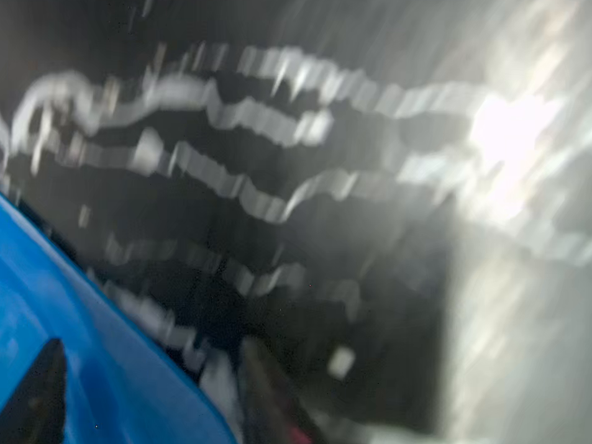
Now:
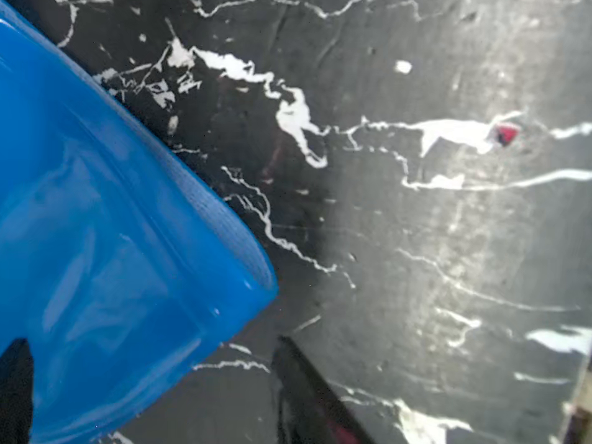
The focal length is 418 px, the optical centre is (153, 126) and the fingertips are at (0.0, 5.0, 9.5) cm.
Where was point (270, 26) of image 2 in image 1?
[189, 279]
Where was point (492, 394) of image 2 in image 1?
out of view
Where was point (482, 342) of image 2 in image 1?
out of view
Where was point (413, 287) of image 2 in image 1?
out of view
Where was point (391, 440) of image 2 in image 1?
out of view
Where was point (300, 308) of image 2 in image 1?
out of view
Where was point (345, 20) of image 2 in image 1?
[272, 293]
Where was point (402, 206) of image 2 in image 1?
out of view
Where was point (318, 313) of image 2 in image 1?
out of view
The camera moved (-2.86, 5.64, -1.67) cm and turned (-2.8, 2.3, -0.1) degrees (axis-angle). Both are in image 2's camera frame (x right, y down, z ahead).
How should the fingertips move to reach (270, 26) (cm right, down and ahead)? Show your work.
In image 1: (189, 279)
Lens distortion: small
Corrected for the turn = (189, 279) rotated by (2.8, -2.3, 0.1) degrees = (171, 256)
Disparity in y = 256 − 26 = 230 px
Pixels from centre = 256 − 126 = 130 px
Depth = (focal length × move down − pixels from centre × move ahead) ÷ disparity = (418 × 5.64 − 130 × (-1.67)) ÷ 230 = (2357.52 − (-217.1)) ÷ 230 = 2574.62 ÷ 230 = 11.2 cm
Right of the camera ≈ 3.1 cm
Down from the camera ≈ -2.5 cm
Offset = (right, down, depth) − fingertips = (3.1, -2.5, 11.2) − (0.0, 5.0, 9.5) = (3.1, -7.5, 1.7) cm
Between the fingers? no
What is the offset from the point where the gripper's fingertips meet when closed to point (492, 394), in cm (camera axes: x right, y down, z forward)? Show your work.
In image 1: out of view, so can't triangulate
Depth ≈ 11.5 cm
Right of the camera ≈ 9.4 cm
Down from the camera ≈ 6.9 cm
Offset = (right, down, depth) − fingertips = (9.4, 6.9, 11.5) − (0.0, 5.0, 9.5) = (9.4, 1.9, 2.0) cm
Between the fingers? no
